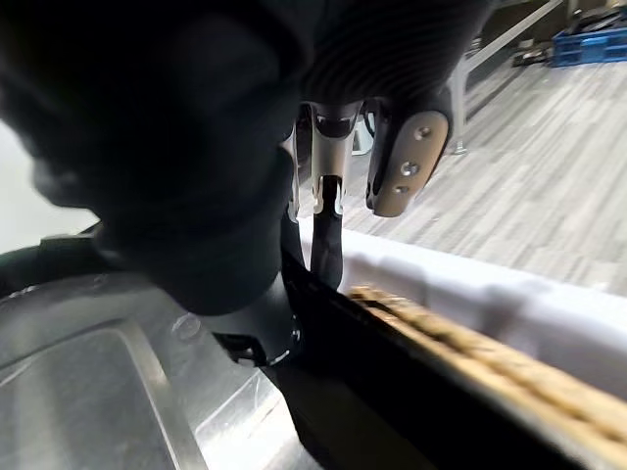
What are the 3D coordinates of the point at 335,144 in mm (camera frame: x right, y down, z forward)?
(12, -38, 111)

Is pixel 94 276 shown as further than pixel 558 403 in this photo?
Yes

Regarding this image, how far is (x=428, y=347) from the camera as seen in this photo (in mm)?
84

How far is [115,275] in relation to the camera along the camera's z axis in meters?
0.190

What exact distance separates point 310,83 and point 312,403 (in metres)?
0.092

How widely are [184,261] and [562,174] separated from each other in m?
1.209

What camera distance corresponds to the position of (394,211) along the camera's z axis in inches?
4.19

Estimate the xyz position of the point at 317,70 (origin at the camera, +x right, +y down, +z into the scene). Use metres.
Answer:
(0.003, -0.041, 0.069)

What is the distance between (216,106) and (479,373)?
0.258ft

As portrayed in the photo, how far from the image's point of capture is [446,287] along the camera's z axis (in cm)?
16.6

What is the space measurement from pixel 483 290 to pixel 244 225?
0.470ft

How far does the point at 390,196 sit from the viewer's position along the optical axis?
0.328 ft

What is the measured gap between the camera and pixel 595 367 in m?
0.119

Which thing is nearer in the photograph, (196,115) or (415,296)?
(196,115)

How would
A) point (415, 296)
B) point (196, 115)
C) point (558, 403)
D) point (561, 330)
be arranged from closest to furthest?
point (196, 115)
point (558, 403)
point (561, 330)
point (415, 296)

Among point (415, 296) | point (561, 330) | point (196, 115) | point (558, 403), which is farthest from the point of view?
point (415, 296)

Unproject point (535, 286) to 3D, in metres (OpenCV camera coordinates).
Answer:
(0.115, 0.020, 0.147)

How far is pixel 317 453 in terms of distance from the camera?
0.091 metres

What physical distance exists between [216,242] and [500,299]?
148 mm

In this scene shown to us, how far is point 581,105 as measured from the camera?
111.2 cm

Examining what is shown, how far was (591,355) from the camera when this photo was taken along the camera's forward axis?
0.122m

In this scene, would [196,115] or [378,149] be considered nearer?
[196,115]

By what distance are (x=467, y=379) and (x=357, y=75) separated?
7.5 centimetres
